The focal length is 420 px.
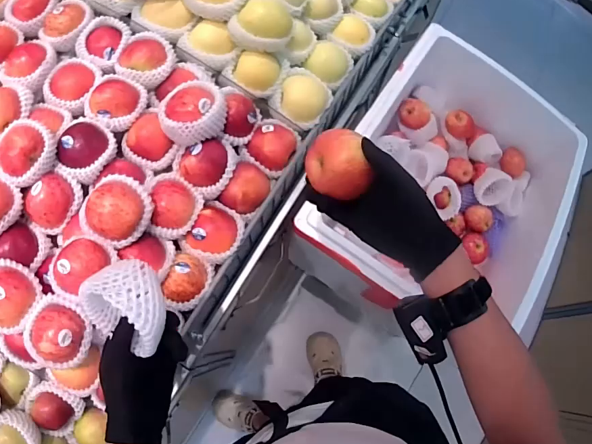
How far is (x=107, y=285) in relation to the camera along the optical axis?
0.327 meters

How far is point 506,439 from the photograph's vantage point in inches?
13.83

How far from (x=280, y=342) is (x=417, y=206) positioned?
3.893 feet

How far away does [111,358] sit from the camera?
1.164 ft

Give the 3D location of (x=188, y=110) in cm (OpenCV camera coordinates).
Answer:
(-14.2, -15.5, 54.5)

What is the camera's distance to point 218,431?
4.278ft

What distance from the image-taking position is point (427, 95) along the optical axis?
1.015m

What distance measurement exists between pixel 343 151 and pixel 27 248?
1.415ft

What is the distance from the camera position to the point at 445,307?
0.400 metres

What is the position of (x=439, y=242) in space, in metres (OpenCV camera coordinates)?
(0.146, 0.017, 0.408)

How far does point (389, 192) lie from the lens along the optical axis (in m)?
0.428

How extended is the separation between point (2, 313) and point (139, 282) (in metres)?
0.240

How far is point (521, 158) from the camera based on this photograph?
3.195 feet

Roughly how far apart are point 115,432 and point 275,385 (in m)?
1.149

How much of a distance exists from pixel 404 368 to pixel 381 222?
3.840 feet

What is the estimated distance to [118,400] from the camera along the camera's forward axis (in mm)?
343

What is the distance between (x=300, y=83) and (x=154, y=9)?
25.6cm

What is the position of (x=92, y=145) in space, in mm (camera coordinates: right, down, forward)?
(-275, -115, 526)
